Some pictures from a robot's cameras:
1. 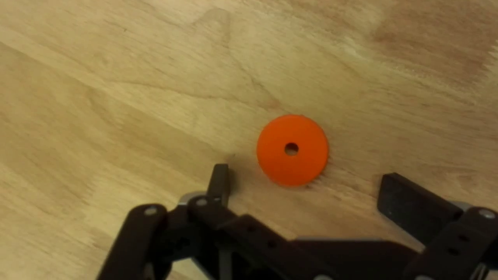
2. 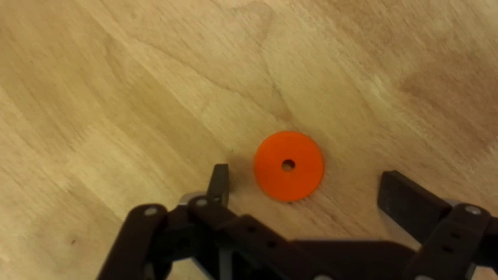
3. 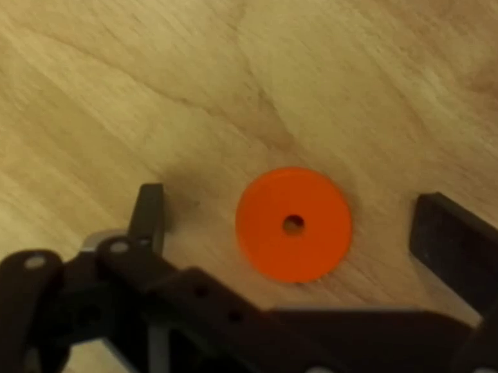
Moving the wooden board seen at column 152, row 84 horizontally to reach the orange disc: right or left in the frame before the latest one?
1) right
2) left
1
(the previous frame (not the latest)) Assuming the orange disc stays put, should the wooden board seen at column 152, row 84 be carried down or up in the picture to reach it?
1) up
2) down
2
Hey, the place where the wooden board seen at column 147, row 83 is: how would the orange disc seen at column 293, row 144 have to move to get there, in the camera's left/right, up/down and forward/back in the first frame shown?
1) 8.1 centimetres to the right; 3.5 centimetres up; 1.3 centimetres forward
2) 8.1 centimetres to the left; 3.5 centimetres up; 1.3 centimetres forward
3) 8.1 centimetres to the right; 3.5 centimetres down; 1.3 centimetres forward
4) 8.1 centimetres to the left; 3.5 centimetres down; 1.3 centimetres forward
2
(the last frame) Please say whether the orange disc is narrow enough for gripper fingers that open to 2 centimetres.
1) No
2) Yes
1
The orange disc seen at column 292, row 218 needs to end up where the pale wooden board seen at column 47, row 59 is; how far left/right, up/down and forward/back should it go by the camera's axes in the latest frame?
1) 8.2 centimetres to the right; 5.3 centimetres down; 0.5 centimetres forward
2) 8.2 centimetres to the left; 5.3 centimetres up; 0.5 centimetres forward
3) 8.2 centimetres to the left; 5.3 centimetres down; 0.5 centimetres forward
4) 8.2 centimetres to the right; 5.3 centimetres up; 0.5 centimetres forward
2
